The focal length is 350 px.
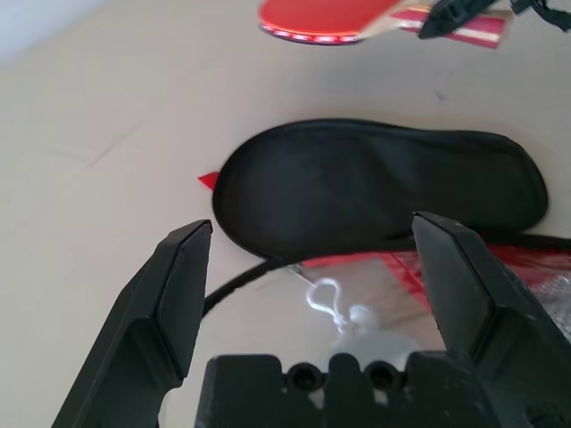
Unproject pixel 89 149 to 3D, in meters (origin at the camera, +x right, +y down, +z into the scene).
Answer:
(-0.255, -0.086, 0.454)

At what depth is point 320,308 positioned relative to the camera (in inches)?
9.92

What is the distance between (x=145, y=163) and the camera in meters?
0.412

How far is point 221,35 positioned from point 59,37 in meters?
0.430

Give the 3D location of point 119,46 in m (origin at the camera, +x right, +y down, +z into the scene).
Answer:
(-0.320, -0.326, 0.673)

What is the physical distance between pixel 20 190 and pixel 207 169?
240 millimetres

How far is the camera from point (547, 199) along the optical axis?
27.0 cm

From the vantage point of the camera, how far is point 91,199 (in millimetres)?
387

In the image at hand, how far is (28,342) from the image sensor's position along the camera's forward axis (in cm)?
28.1

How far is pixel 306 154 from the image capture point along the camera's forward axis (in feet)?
1.179

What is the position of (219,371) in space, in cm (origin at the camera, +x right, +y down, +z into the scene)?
(-1.1, 2.7, 6.1)

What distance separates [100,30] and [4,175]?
0.460 metres

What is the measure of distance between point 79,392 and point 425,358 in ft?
0.200

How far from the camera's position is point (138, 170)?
40.5 cm

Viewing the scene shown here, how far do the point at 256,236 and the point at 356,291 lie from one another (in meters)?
0.097

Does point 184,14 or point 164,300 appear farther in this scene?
point 184,14

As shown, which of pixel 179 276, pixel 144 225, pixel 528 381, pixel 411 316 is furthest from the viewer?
pixel 144 225

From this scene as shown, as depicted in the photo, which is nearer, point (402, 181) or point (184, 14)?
point (402, 181)

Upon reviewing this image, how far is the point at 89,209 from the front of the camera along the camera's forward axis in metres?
0.376

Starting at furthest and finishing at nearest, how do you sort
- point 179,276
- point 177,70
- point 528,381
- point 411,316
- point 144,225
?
point 177,70 > point 144,225 > point 411,316 > point 179,276 > point 528,381

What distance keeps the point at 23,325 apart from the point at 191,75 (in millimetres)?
400

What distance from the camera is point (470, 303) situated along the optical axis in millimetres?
80
